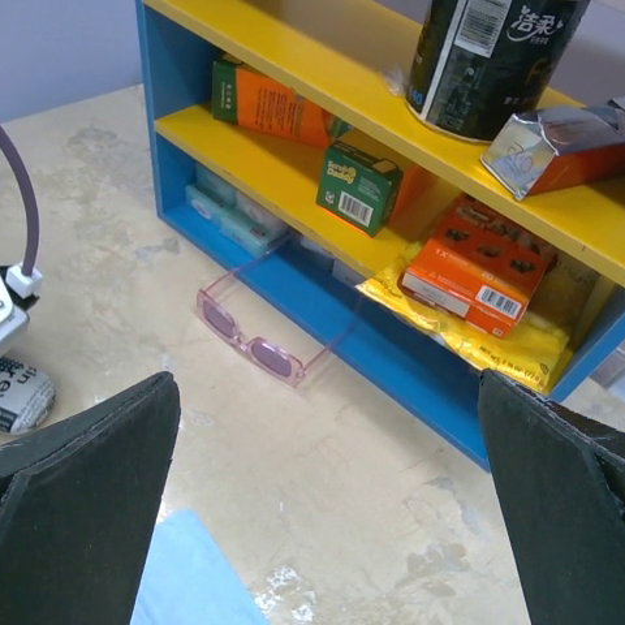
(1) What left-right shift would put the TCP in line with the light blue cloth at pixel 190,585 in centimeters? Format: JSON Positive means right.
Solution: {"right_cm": -11.3}
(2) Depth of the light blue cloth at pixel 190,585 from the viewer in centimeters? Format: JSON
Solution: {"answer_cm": 40.7}
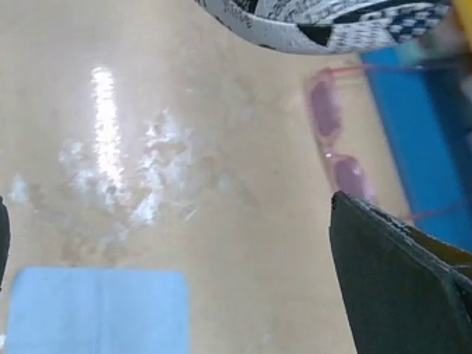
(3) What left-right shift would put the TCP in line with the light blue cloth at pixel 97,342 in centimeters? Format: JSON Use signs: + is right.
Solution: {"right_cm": -5.6}
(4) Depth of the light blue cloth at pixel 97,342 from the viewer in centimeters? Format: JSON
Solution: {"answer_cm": 40.4}
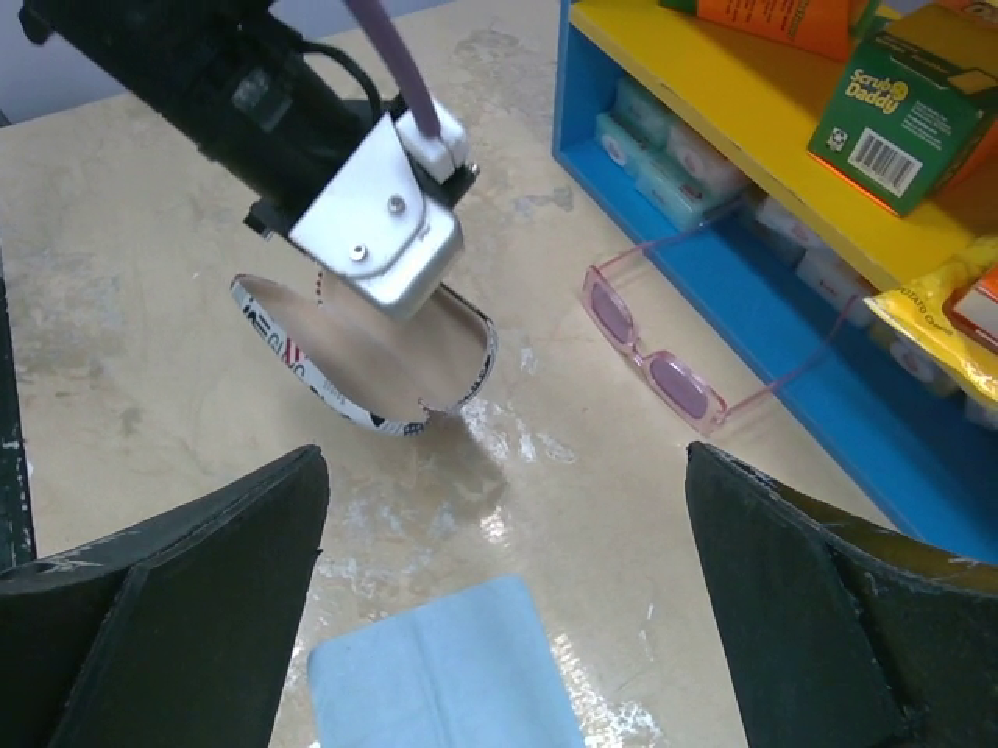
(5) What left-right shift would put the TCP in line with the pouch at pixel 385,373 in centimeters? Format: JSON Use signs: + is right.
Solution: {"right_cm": -7.2}
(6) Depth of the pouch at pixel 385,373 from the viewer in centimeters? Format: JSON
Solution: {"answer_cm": 35.8}
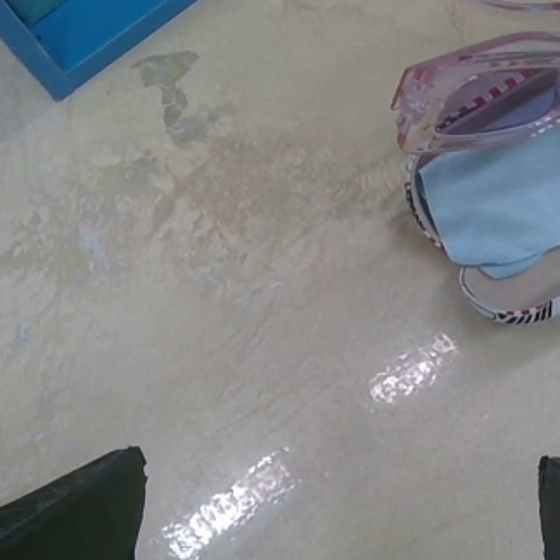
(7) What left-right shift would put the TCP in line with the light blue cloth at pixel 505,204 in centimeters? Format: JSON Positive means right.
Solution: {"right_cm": 6.8}
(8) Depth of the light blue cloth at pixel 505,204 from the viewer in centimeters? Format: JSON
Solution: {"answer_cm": 30.6}
